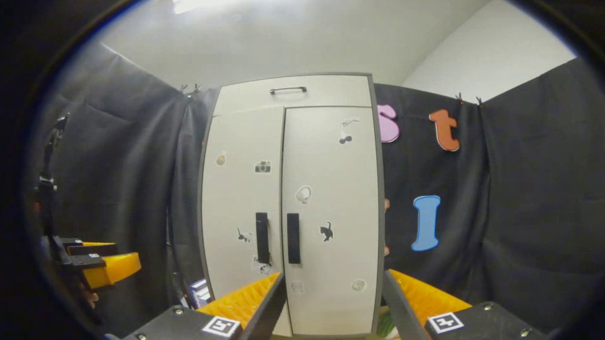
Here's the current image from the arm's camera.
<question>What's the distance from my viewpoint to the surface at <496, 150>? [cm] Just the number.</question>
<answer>71.3</answer>
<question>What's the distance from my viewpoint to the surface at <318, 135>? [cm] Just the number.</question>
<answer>54.3</answer>
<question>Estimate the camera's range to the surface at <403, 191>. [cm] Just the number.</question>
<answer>83.0</answer>
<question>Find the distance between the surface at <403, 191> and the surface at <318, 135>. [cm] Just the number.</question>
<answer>55.4</answer>
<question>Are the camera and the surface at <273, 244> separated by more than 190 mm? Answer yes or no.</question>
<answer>yes</answer>
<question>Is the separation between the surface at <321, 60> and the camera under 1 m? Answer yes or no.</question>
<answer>no</answer>
